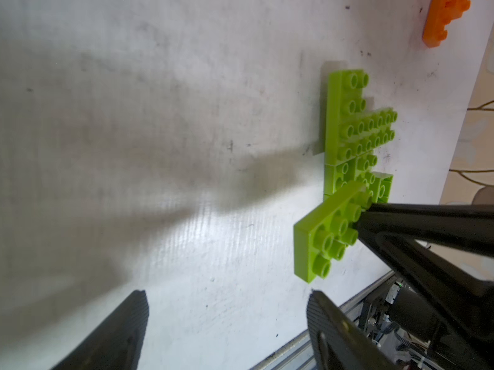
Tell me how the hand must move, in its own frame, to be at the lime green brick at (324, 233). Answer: Right 4.8 centimetres; up 2.2 centimetres; forward 1.8 centimetres
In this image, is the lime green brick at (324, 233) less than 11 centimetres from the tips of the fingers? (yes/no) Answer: Yes
